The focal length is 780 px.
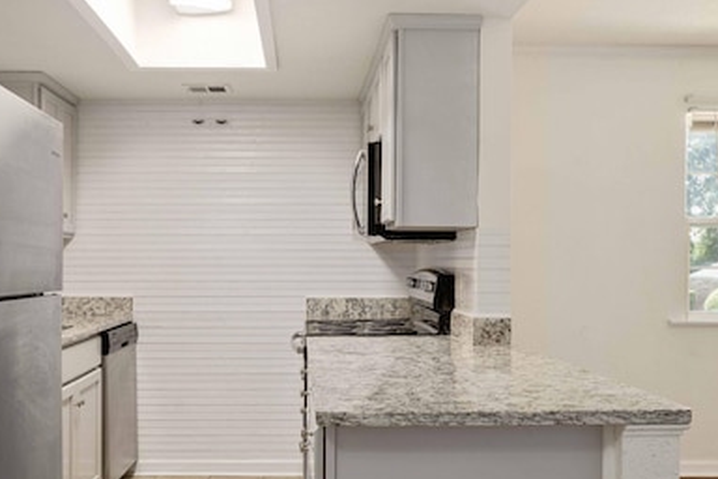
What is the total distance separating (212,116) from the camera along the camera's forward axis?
15.0 feet

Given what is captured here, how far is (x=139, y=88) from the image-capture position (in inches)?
167

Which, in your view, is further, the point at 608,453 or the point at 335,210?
the point at 335,210

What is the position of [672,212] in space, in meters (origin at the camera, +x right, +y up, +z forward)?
(1.74, 0.15, 4.28)

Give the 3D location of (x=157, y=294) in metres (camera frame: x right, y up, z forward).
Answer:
(-1.16, -0.32, 4.55)

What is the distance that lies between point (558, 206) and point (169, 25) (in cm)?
222

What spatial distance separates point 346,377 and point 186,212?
2619mm

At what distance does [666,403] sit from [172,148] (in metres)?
3.45

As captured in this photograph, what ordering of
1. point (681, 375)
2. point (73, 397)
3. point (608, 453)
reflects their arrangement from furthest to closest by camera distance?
point (681, 375), point (73, 397), point (608, 453)

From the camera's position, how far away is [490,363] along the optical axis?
2.49 meters

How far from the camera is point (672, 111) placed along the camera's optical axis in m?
4.30

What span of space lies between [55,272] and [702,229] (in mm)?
3457

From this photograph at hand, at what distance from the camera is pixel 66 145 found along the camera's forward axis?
4.38 metres

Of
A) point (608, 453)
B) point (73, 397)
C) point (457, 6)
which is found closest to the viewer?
point (608, 453)

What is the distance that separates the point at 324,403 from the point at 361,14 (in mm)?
1691

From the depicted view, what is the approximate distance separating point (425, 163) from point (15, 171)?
4.77 ft

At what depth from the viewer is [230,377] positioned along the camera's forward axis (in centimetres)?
454

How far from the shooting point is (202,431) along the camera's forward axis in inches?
178

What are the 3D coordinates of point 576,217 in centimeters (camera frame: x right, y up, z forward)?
(121, 12, 429)

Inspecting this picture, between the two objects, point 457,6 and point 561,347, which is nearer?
point 457,6

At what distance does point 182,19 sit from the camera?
3618 millimetres

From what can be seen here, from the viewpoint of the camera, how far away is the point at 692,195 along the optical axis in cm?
437

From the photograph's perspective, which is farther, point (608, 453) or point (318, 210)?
point (318, 210)
